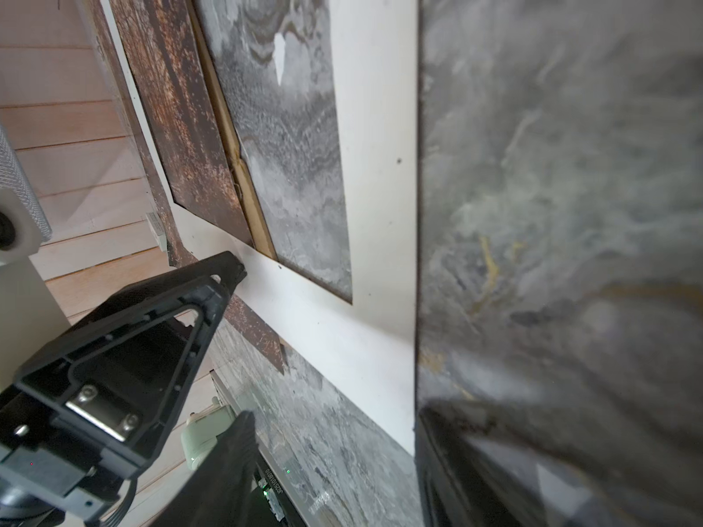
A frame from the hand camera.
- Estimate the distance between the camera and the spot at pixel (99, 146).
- 0.466 metres.
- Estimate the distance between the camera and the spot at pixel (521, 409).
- 0.069 metres.
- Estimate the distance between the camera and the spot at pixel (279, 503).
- 0.368 metres.
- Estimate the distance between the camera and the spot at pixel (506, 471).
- 0.078 metres.
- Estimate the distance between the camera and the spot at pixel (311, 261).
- 0.118 metres.
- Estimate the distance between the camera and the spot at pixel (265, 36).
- 0.091 metres.
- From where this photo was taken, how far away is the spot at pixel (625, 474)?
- 0.057 metres.
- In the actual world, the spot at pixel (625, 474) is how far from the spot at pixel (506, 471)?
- 0.028 metres.
